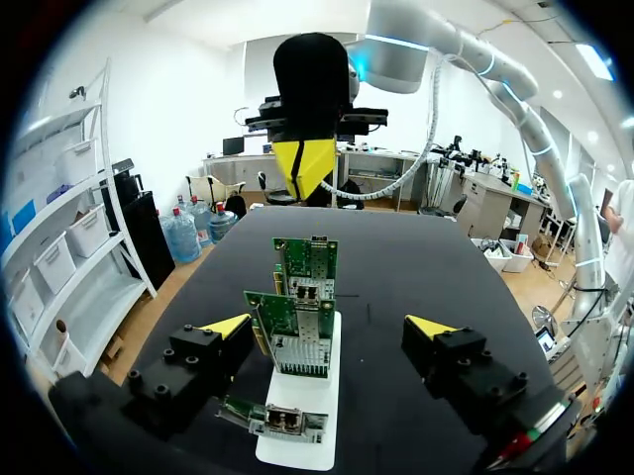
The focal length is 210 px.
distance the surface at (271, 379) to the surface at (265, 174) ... 3106 millimetres
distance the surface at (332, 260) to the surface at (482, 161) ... 2200 millimetres
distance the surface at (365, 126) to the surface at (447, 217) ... 597 millimetres
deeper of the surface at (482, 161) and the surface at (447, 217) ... The surface at (482, 161)
